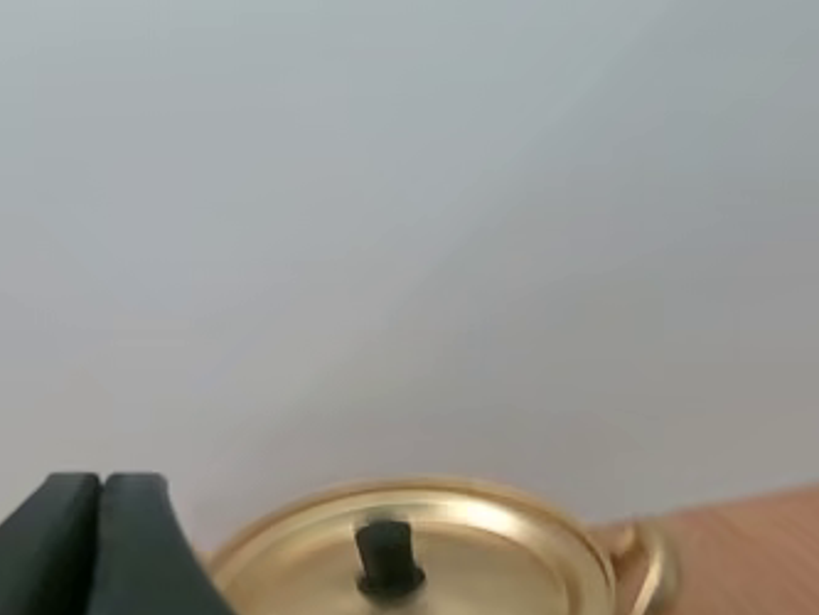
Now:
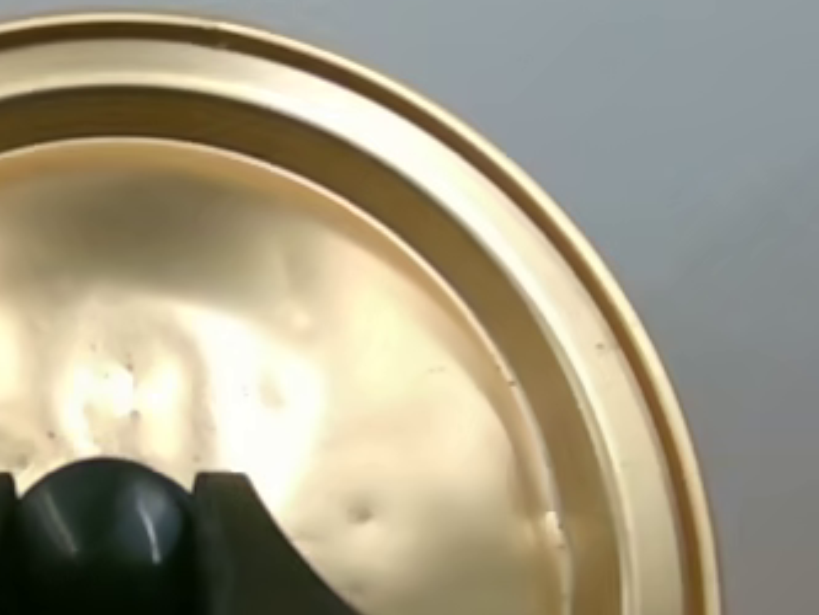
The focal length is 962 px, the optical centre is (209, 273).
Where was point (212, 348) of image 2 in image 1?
out of view
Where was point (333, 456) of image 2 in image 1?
out of view
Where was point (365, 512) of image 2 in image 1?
out of view
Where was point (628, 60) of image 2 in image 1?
out of view
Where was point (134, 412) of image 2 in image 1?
out of view
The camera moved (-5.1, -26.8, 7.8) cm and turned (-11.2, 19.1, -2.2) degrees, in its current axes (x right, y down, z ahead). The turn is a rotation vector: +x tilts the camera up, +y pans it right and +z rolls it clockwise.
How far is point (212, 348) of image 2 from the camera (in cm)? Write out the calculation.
Match in image 1: out of view, so can't triangulate
Depth ≈ 15.2 cm
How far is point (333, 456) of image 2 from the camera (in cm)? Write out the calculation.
Match in image 1: out of view, so can't triangulate
Depth ≈ 14.8 cm
